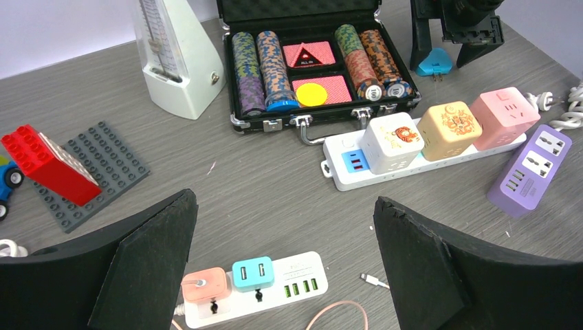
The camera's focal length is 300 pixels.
[request] How wide must the gripper open to fit around the white cube seen at (391, 142)?
A) 0.072 m
B) 0.016 m
C) 0.034 m
[reply] A) 0.072 m
[request] Which of the long white power strip seen at (341, 144) and the white cube seen at (391, 142) is at the front, depth-wise?
A) the white cube
B) the long white power strip
[reply] A) the white cube
[request] Distance, the tan cube seen at (448, 126) to the white cube seen at (391, 142)?
A) 0.081 m
B) 0.043 m
[reply] A) 0.081 m
[request] I want to know how far the tan cube seen at (448, 126) is from the camera.
A) 0.374 m
B) 0.195 m
[reply] A) 0.374 m
